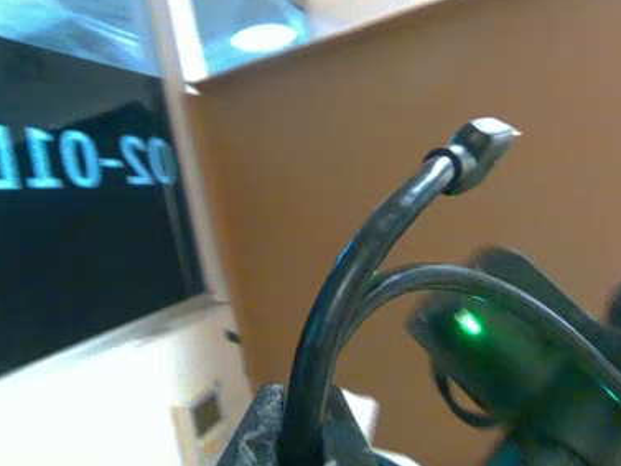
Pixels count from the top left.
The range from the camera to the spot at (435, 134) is 85.9 cm.
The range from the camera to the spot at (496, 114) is 82.0 cm.
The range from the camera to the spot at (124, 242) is 86.0 cm.
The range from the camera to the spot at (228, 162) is 101.3 cm.
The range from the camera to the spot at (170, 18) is 101.1 cm.
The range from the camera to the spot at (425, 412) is 93.3 cm.
